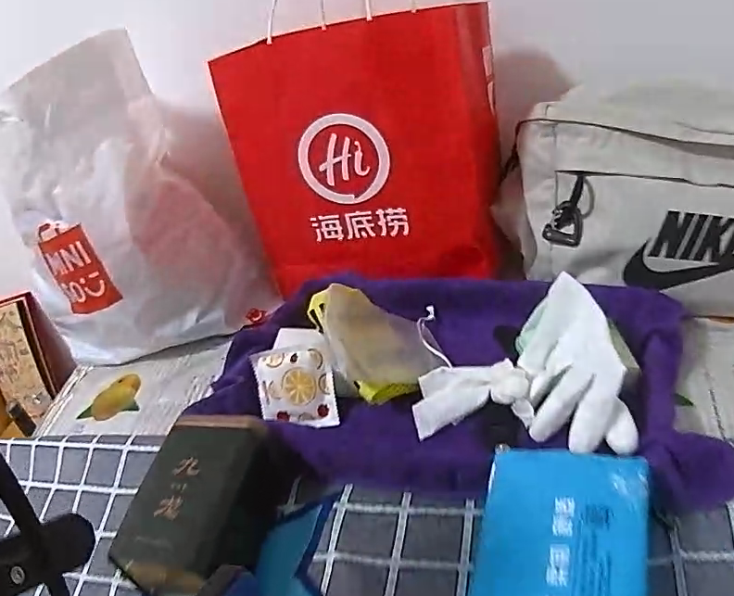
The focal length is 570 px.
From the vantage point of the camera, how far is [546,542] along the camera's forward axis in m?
0.246

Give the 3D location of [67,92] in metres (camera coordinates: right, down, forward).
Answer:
(-0.273, -0.190, 0.435)

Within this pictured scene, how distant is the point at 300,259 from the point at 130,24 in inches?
15.32

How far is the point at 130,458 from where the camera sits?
0.446 m

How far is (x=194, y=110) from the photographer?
0.655 metres

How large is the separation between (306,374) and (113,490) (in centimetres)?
19.5

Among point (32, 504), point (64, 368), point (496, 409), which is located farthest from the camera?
point (64, 368)

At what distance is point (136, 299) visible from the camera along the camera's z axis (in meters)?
0.534

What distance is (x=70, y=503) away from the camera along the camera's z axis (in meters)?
0.433

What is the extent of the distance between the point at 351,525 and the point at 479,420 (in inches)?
4.79

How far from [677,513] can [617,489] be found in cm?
7.4

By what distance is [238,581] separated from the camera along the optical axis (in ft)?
0.323

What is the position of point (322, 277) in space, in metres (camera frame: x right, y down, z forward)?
(-0.045, -0.021, 0.570)

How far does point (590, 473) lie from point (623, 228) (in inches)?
9.67

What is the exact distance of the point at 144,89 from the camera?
0.496 m

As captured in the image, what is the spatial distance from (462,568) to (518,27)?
1.654 ft

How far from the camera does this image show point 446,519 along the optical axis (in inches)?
13.41

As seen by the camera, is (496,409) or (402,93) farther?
(402,93)

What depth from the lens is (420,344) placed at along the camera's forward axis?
465mm

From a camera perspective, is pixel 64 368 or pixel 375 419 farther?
pixel 64 368

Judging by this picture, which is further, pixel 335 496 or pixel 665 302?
pixel 665 302

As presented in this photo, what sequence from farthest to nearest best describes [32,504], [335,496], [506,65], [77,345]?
[77,345] → [506,65] → [32,504] → [335,496]

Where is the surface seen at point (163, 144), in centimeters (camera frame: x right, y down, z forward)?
(-20.9, -15.8, 53.7)
